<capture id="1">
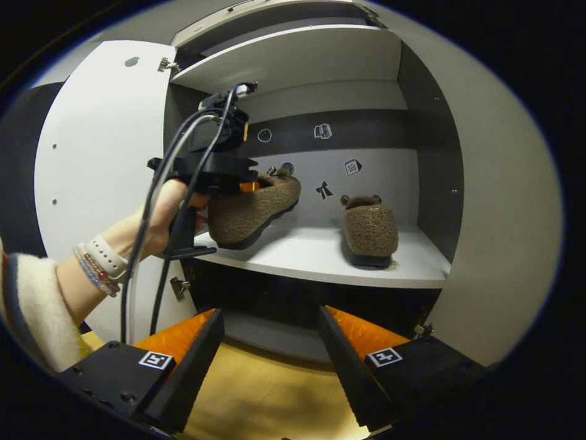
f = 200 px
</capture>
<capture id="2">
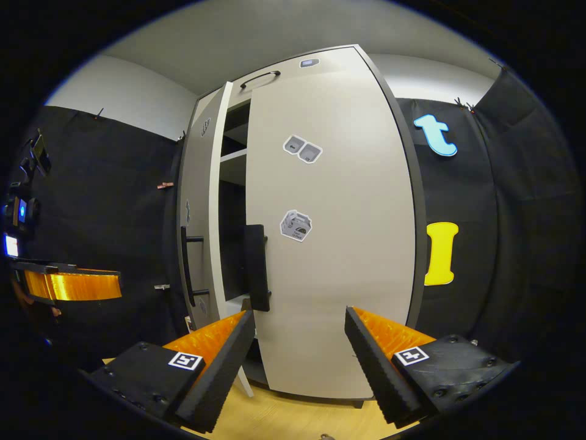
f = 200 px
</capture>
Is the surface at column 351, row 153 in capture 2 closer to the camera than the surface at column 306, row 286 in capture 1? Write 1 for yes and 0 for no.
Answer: 1
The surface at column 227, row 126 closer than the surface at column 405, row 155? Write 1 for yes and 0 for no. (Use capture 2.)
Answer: 0
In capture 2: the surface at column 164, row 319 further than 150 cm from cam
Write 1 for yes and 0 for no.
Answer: 0
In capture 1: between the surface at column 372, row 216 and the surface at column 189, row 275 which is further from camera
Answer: The surface at column 189, row 275.
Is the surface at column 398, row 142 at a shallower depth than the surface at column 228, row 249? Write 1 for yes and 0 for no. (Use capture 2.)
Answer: 1
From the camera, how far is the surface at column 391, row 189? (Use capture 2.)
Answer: 24.0 cm.
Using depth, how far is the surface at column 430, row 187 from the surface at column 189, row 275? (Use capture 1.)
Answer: 54.7 cm.
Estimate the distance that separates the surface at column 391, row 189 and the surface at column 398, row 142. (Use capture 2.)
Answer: 8.6 cm.
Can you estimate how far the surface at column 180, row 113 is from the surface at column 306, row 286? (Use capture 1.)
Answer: 60.6 cm.
